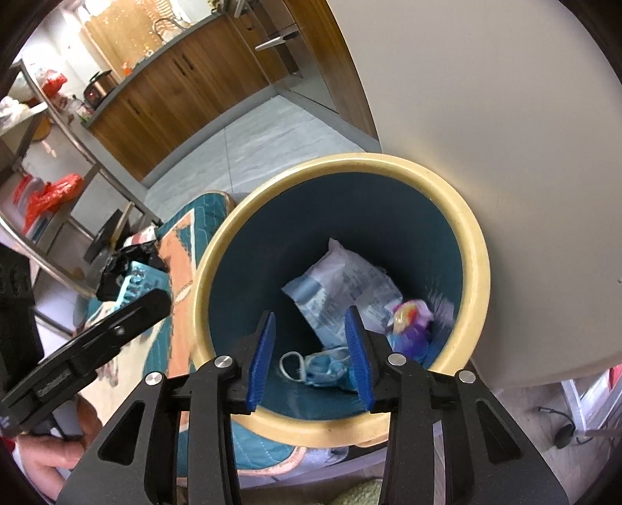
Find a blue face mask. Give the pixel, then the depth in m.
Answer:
(325, 367), 0.271 m

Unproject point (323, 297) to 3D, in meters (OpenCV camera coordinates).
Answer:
(0.014, 0.051, 0.297)

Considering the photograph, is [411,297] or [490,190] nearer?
[490,190]

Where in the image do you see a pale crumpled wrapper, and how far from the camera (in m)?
[342, 289], 0.306 m

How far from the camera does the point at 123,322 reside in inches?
3.69

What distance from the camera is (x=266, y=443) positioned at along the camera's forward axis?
154 mm

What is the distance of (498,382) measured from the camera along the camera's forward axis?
0.20 metres

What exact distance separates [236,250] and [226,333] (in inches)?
3.55

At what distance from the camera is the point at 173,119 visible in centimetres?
122.1

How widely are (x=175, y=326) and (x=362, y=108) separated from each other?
0.54 m

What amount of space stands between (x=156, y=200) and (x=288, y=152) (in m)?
0.97

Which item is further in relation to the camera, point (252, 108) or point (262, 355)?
point (252, 108)

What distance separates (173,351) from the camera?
0.22m

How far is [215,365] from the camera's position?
72 millimetres

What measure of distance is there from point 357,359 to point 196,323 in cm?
16.4

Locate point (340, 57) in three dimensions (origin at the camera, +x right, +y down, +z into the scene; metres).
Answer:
(0.056, -0.401, 0.358)

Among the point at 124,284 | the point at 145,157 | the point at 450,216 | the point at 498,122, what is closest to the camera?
the point at 498,122

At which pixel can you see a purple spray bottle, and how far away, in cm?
[412,332], 28.1 cm

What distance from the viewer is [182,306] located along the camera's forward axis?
25.5 cm

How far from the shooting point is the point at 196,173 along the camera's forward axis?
1.12 meters
